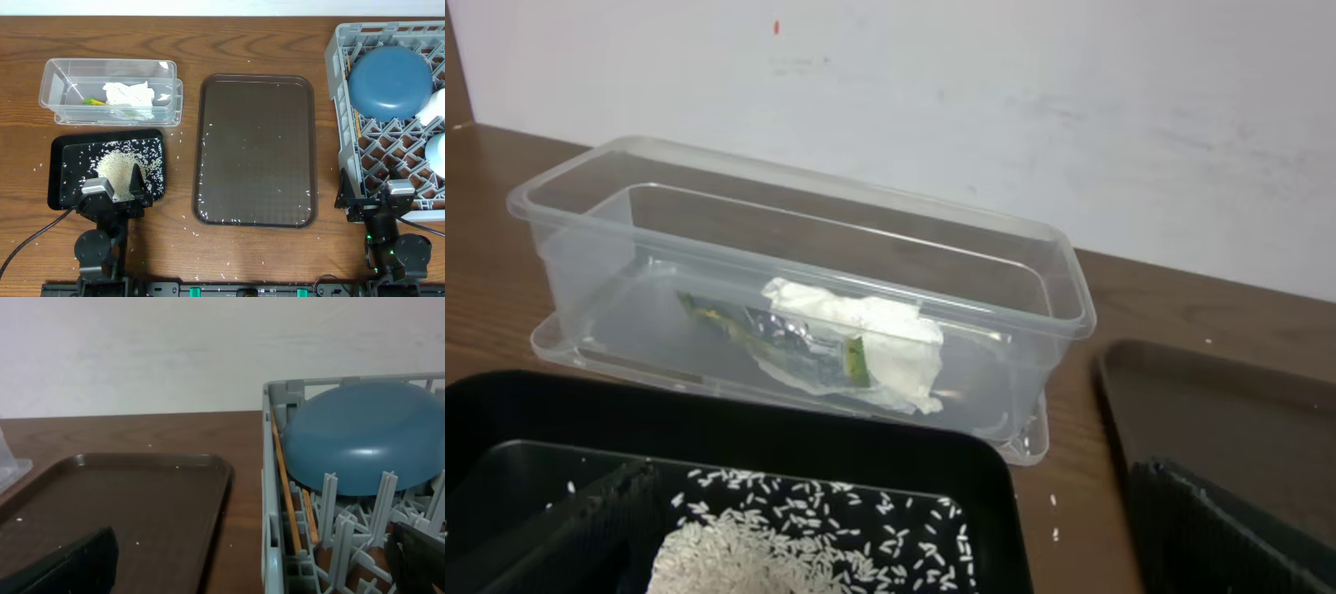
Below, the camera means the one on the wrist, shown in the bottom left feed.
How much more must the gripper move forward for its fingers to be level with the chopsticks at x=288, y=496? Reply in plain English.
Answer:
In the gripper's forward direction, the gap from the tips to the chopsticks at x=288, y=496 measures 7.7 in.
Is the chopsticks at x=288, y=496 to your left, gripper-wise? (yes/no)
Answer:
No
